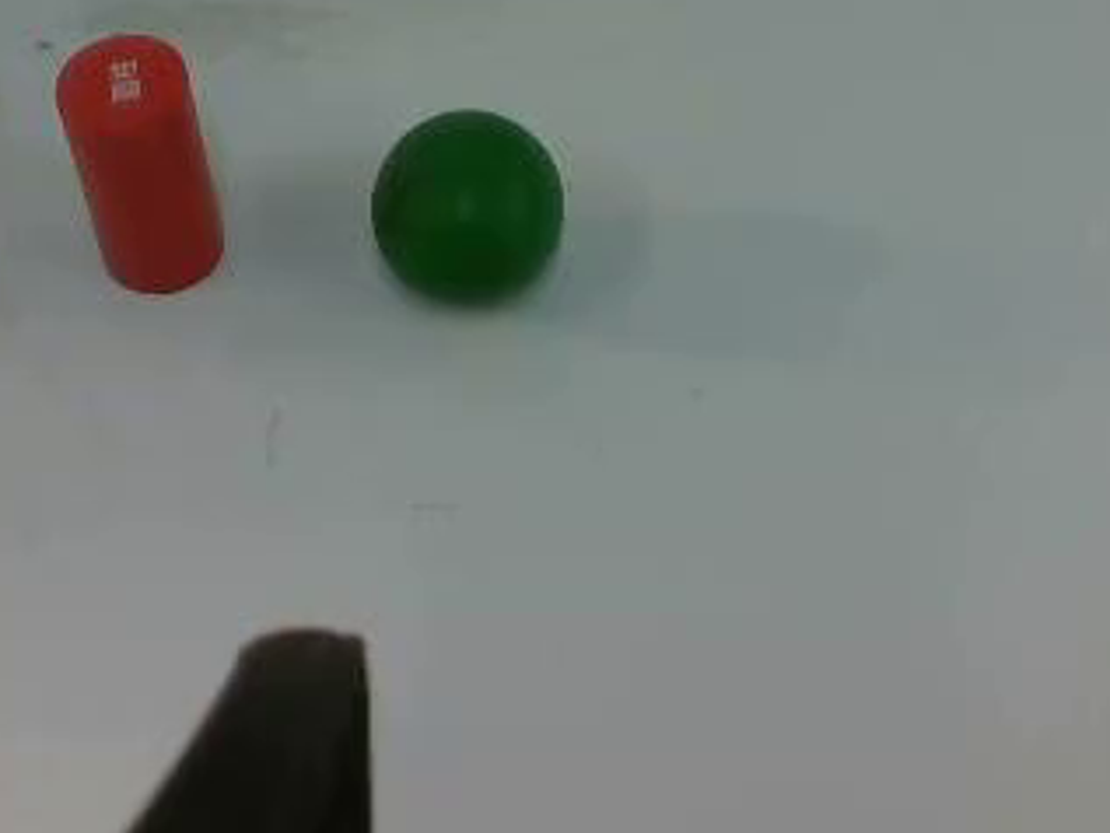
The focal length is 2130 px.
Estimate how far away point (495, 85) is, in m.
0.532
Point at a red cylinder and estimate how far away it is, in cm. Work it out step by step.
Location: (124, 92)
Edges: (83, 179), (205, 148)
Size in the image = sqrt((205 - 83)^2 + (179 - 148)^2) = 126 px
True size: about 2.7 cm
Distance = focal length * true size / size in the image = 2130 * 2.7 / 126 = 45.6 cm
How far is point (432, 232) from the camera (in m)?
0.465
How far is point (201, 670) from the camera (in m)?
0.428
